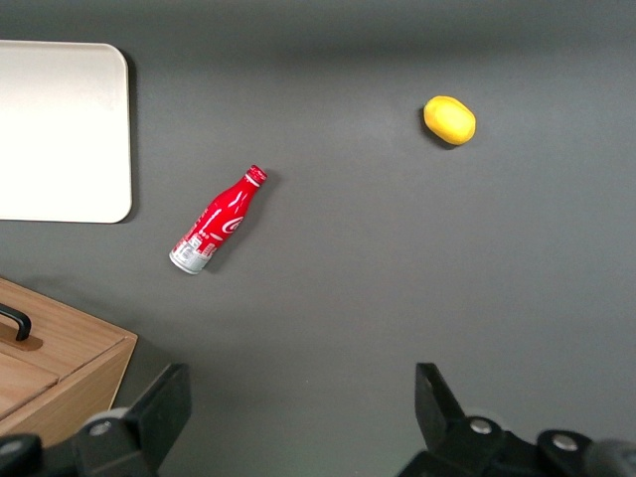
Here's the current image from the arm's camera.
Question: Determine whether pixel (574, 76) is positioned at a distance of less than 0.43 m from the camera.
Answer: no

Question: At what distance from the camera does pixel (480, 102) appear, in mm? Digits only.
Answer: 584

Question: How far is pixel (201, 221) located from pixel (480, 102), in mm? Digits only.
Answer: 458

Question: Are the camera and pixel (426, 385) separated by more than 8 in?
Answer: no

